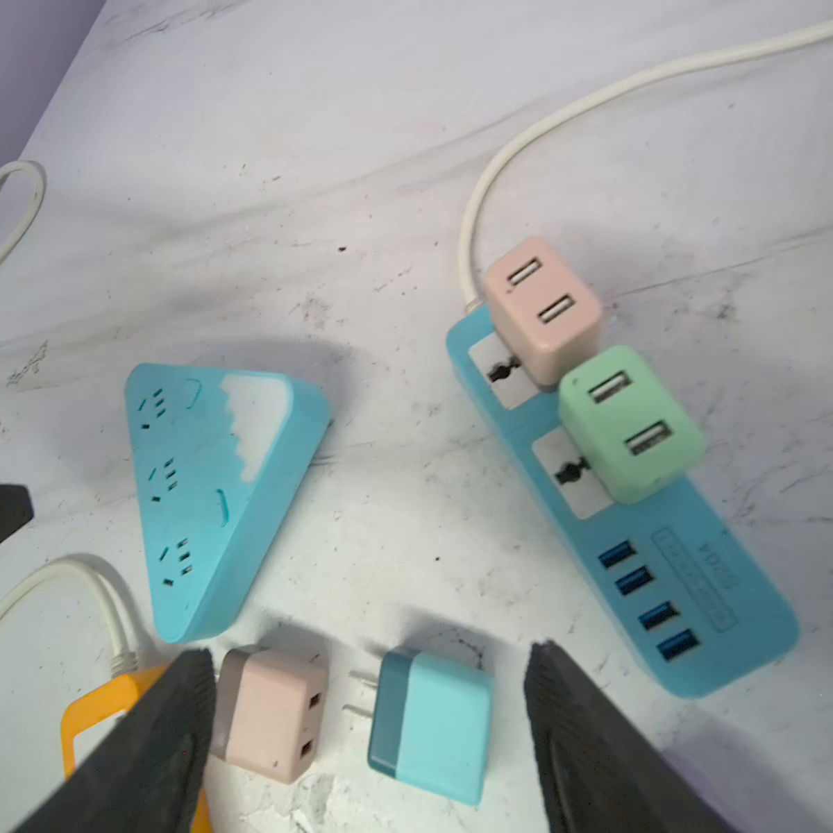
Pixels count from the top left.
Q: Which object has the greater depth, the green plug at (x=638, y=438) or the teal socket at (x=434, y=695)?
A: The teal socket
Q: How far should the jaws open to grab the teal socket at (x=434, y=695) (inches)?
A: Around 1.8 inches
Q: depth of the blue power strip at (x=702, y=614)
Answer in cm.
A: Around 16.0 centimetres
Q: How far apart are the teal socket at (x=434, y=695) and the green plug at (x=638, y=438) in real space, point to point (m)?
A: Around 0.120 metres
